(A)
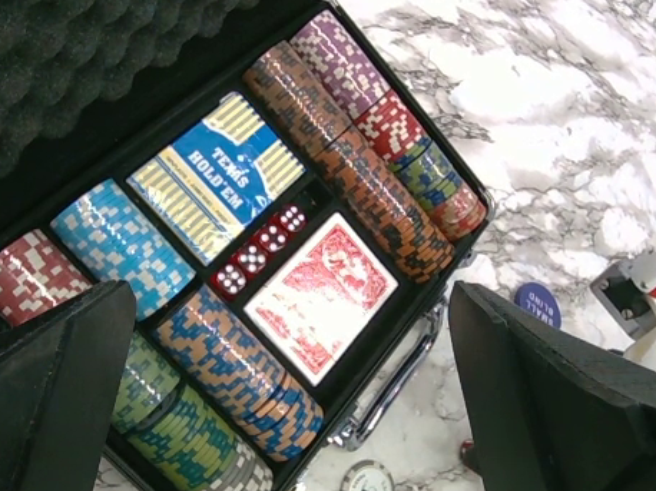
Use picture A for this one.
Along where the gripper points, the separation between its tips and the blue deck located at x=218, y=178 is 150 mm.
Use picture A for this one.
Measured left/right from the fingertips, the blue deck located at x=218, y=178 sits 50 mm to the left.
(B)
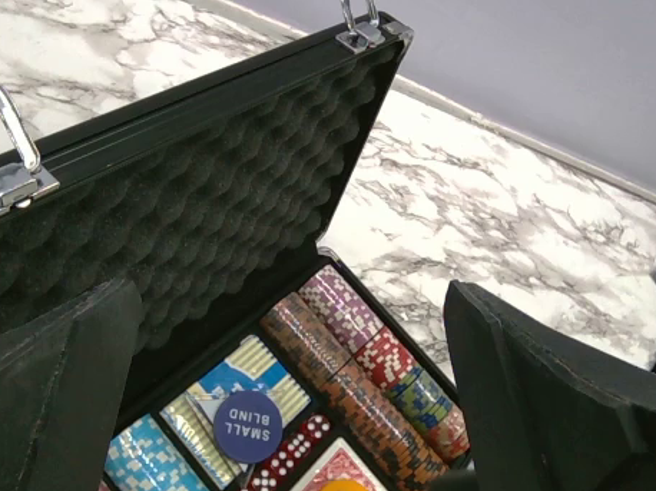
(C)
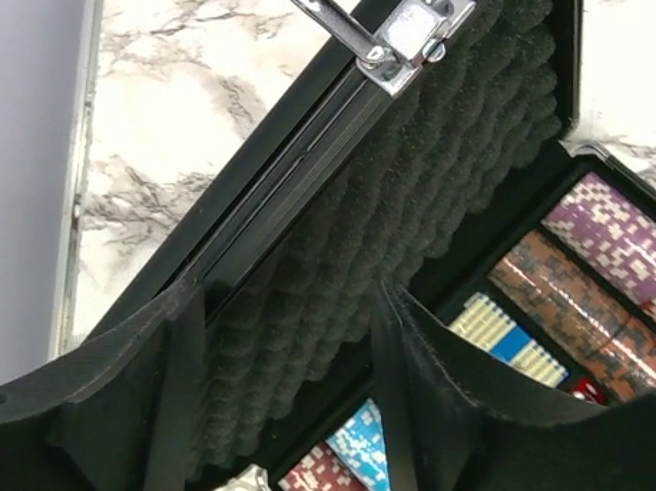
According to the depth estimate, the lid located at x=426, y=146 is 194 mm from the camera.
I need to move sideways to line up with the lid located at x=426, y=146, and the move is 45 mm to the right.
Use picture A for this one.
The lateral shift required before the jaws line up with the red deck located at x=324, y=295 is 12 mm to the right.
